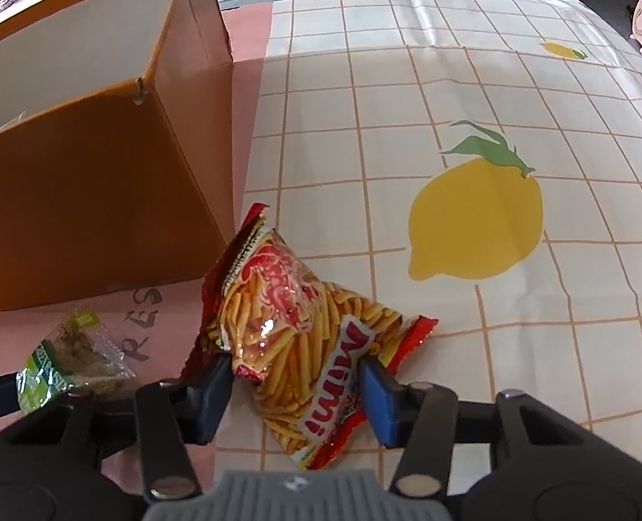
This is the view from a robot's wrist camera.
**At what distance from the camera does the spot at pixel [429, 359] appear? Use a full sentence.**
In this image, the depth of the spot at pixel [429, 359] is roughly 16.8 cm.

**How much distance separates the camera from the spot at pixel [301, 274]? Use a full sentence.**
Measured from the camera, the spot at pixel [301, 274] is 13.5 cm away.

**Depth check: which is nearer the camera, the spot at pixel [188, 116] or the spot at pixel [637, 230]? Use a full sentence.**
Measured from the camera, the closer of the spot at pixel [188, 116] and the spot at pixel [637, 230] is the spot at pixel [188, 116].

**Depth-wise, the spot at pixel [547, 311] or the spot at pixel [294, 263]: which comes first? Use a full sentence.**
The spot at pixel [547, 311] and the spot at pixel [294, 263] differ in depth, and the closer of them is the spot at pixel [294, 263].

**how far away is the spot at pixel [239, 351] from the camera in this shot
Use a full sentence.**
The spot at pixel [239, 351] lies at roughly 12.3 cm from the camera.

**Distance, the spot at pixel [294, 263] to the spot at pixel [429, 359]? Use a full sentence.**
As the crow flies, the spot at pixel [294, 263] to the spot at pixel [429, 359] is 7.4 cm.

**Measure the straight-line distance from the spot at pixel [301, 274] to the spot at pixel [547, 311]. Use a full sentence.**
The spot at pixel [301, 274] and the spot at pixel [547, 311] sit about 12.1 cm from each other.

